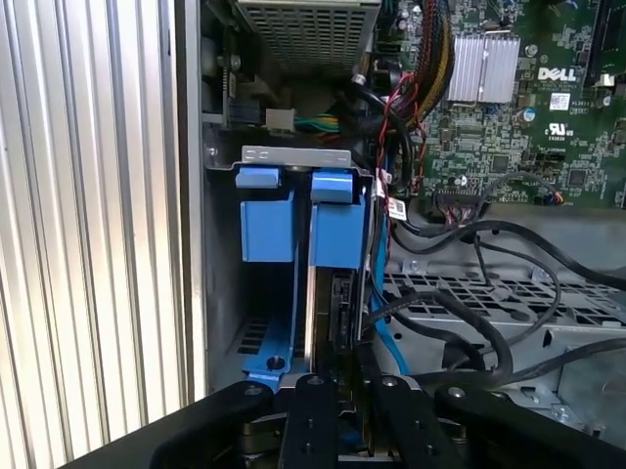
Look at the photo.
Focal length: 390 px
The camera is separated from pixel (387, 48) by 261mm.
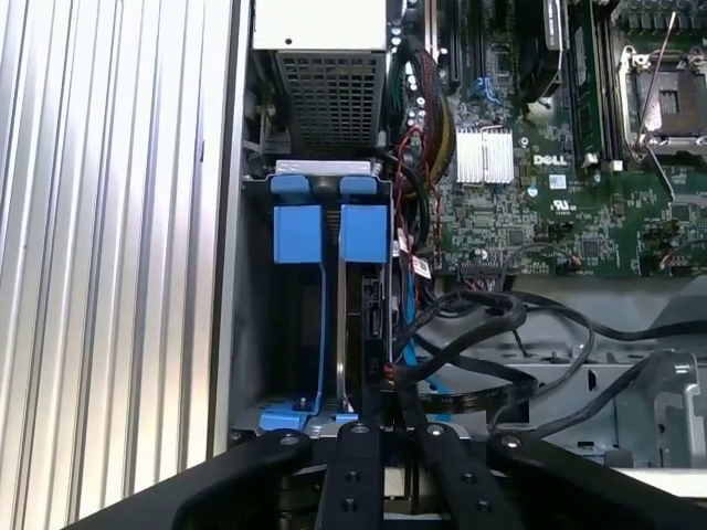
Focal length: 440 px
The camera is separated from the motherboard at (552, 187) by 343mm.
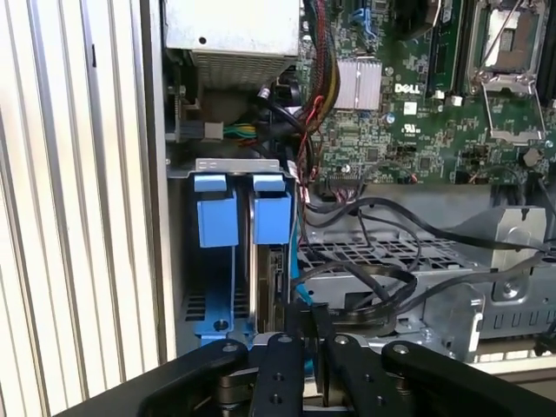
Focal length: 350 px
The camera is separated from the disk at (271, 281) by 202mm.
